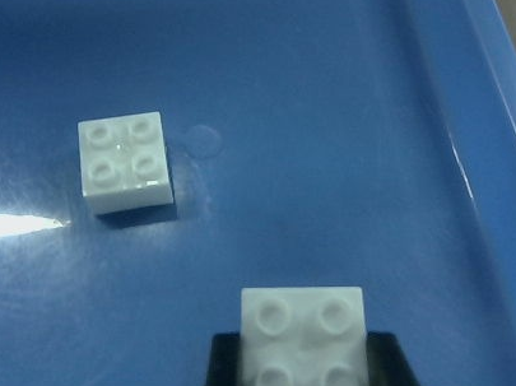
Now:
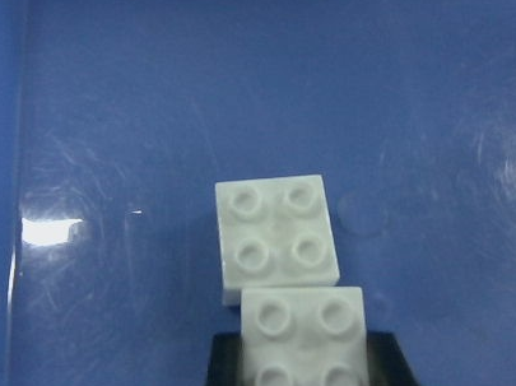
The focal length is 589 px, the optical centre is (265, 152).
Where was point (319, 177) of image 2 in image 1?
[157, 113]
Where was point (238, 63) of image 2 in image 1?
[117, 32]
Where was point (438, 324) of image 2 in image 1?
[252, 220]
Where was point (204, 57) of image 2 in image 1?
[90, 28]
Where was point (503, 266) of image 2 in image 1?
[307, 178]
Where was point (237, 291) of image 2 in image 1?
[91, 194]
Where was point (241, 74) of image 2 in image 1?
[119, 40]
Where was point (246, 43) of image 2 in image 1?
[124, 16]
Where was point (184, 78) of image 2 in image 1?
[73, 45]
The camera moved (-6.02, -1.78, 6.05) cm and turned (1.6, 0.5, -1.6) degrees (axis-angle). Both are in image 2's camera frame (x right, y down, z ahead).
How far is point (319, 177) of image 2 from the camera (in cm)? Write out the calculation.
Match in image 1: (157, 113)
Lens distortion: small
Corrected for the turn = (157, 113) rotated by (-1.6, -0.5, 1.6) degrees = (153, 126)
Parallax in x = 153 - 319 = -166 px
Pixels from centre = 153 - 265 = -112 px
Depth = (focal length · move right - pixels from centre · move ahead) / parallax = (589 · (-6.02) - (-112) · 6.05) / (-166) = (-3545.78 - (-677.6)) / (-166) = -2868.18 / (-166) = 17.3 cm
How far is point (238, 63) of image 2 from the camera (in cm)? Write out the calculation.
Match in image 1: (117, 32)
Lens distortion: small
Corrected for the turn = (117, 32) rotated by (-1.6, -0.5, 1.6) degrees = (116, 45)
Parallax in x = 116 - 238 = -122 px
Pixels from centre = 116 - 265 = -149 px
Depth = (focal length · move right - pixels from centre · move ahead) / parallax = (589 · (-6.02) - (-149) · 6.05) / (-122) = (-3545.78 - (-901.45)) / (-122) = -2644.33 / (-122) = 21.7 cm
